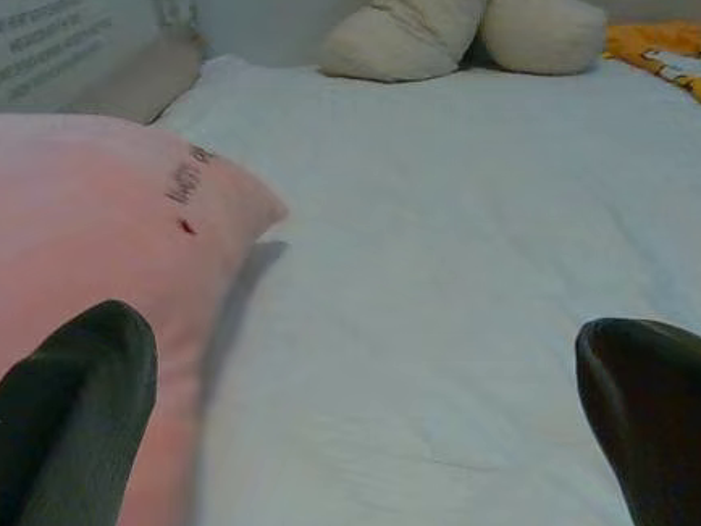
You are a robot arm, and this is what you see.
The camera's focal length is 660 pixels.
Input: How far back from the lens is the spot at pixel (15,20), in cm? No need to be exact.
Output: 62 cm.
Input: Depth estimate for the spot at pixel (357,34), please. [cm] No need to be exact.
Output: 107 cm.
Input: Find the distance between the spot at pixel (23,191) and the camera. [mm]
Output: 319 mm.
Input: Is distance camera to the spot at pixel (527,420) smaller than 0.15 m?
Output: No.
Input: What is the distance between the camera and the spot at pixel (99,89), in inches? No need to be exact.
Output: 31 in.
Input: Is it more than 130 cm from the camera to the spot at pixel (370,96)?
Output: No.
